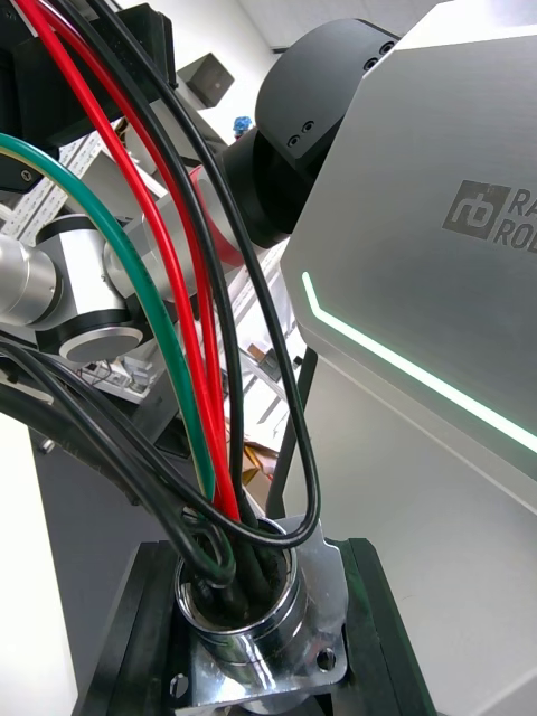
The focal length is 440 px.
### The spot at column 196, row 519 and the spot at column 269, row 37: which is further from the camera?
spot at column 269, row 37

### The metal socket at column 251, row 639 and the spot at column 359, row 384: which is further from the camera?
spot at column 359, row 384

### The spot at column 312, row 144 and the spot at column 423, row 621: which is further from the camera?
spot at column 312, row 144

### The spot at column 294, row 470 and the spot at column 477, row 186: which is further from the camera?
spot at column 294, row 470

